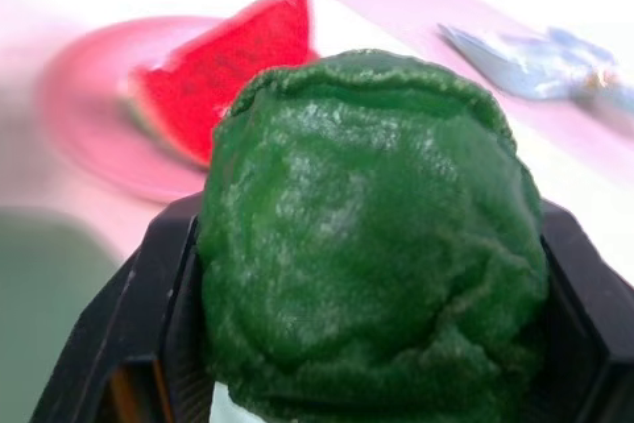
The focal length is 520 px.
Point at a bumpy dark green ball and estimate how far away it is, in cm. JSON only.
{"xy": [369, 297], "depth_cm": 5.9}
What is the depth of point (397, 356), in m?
0.06
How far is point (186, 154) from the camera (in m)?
0.30
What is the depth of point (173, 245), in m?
0.07
